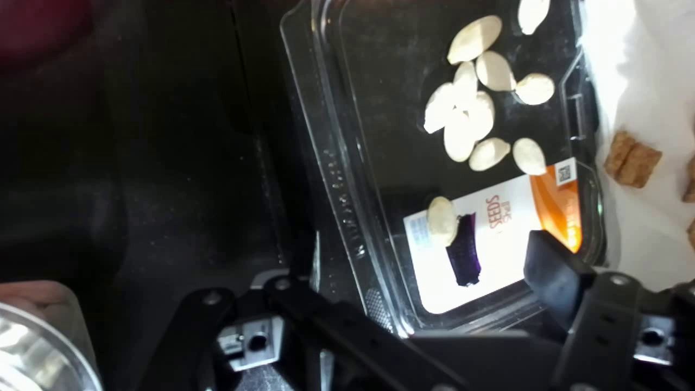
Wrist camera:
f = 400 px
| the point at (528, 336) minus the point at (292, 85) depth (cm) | -5 |
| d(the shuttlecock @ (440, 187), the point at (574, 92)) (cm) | not in view |
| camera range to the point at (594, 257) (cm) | 21 |
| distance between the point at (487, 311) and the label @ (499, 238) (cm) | 4 |
